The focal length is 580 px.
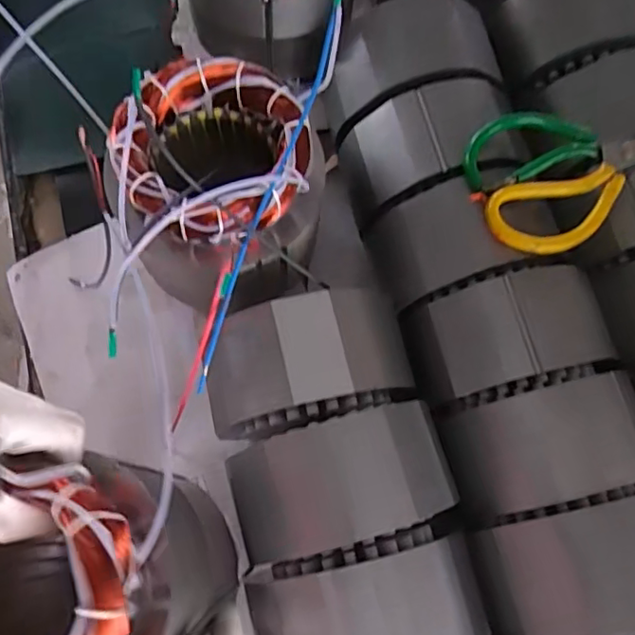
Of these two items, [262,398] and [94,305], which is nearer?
[262,398]

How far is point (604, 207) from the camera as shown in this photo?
1.340ft

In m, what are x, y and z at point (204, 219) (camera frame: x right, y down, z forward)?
(-0.072, -0.063, 0.372)

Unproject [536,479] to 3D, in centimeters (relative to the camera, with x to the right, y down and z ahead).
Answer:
(14.1, 10.4, 37.5)

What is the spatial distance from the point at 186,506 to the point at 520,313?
0.263 metres

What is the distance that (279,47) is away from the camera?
1.720ft

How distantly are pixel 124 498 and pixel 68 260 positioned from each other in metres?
0.285

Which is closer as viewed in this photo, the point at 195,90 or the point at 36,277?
the point at 195,90

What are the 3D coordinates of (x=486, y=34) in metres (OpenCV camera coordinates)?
(0.144, -0.240, 0.497)

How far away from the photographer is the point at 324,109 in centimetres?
56.9

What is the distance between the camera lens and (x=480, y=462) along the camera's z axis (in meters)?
0.393

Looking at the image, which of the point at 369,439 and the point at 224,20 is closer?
the point at 369,439

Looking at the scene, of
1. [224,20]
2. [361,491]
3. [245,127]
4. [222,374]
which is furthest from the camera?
[224,20]

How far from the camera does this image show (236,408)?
38.2cm

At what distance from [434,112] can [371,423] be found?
25.2cm

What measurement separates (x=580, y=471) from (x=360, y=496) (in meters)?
0.142

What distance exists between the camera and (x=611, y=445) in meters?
0.374

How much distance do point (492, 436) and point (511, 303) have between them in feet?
0.296

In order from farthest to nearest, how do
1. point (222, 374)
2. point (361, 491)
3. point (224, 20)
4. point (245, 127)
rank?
point (224, 20) → point (245, 127) → point (222, 374) → point (361, 491)

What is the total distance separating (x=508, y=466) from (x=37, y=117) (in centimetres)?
51.9

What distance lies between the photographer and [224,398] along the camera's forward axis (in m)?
0.386

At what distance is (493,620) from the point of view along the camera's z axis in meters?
0.386

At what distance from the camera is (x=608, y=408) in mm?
382
